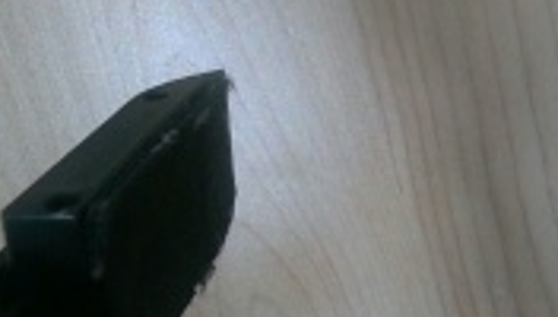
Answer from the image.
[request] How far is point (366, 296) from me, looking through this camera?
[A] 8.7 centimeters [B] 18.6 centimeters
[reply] B
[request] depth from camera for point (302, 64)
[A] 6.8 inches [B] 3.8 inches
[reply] A
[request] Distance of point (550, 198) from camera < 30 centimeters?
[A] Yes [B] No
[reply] A
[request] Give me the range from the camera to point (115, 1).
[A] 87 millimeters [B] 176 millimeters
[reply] B
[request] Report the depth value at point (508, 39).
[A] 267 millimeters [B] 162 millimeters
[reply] B
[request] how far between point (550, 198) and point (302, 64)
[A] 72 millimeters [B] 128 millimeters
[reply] A
